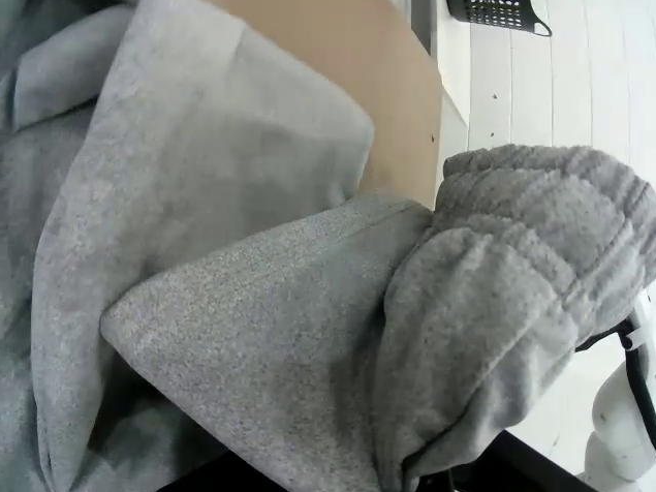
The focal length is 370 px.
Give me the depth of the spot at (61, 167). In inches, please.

4.3 inches

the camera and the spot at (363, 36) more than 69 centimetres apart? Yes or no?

no

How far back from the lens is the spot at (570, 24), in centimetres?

117.7 centimetres

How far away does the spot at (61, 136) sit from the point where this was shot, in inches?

4.2 inches

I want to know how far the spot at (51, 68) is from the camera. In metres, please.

0.096 metres

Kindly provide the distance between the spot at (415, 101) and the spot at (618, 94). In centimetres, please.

138.0 centimetres

